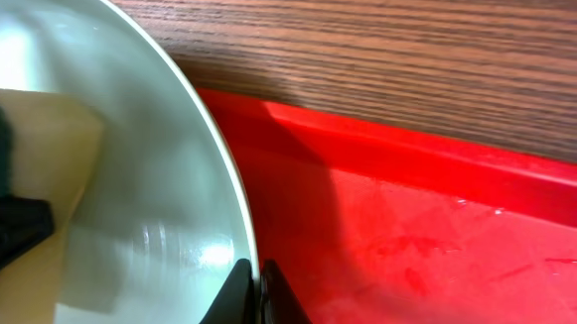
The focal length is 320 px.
Operator: Could you estimate how far the sponge at x=31, y=167 is from the fingertips of the gripper?
Robot: approximately 3.2 inches
